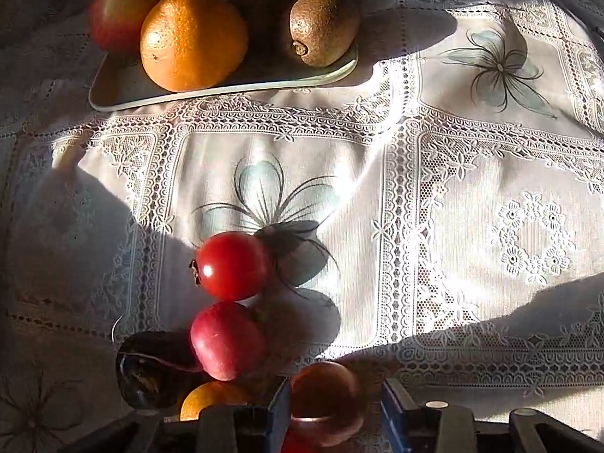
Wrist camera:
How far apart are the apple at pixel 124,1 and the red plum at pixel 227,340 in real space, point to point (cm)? Around 21.8 cm.
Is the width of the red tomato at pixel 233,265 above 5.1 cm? Nope.
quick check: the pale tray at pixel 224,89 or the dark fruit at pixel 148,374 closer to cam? The dark fruit.
